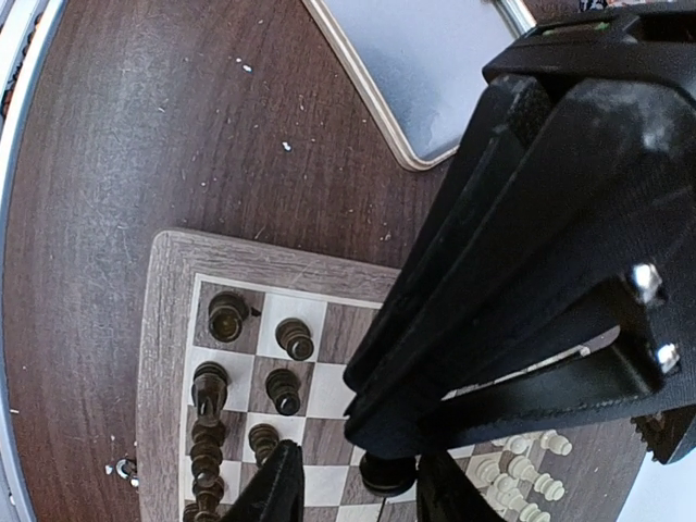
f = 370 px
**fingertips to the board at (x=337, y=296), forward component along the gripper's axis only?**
9.2 centimetres

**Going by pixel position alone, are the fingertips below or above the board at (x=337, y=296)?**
below

